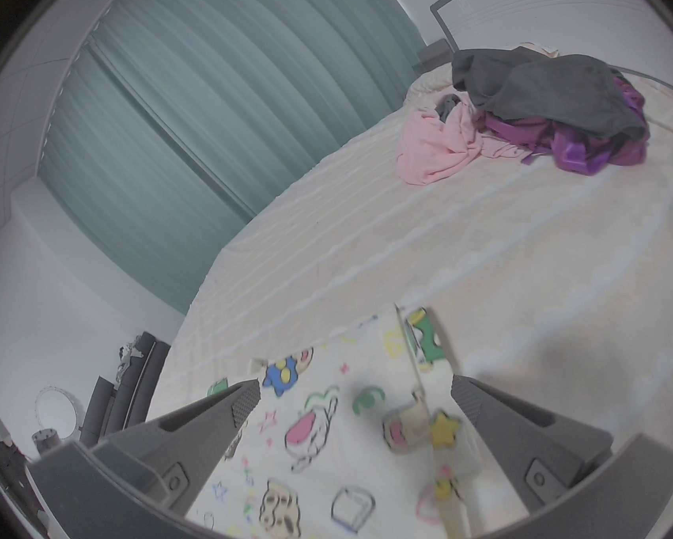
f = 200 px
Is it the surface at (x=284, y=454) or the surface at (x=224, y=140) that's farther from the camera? the surface at (x=224, y=140)
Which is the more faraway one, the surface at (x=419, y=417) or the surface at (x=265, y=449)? the surface at (x=265, y=449)
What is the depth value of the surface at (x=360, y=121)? 45.3 inches
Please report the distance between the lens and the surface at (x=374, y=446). 3.8 inches
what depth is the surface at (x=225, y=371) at 12.1 inches
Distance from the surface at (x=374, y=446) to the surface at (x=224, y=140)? 63.8 inches
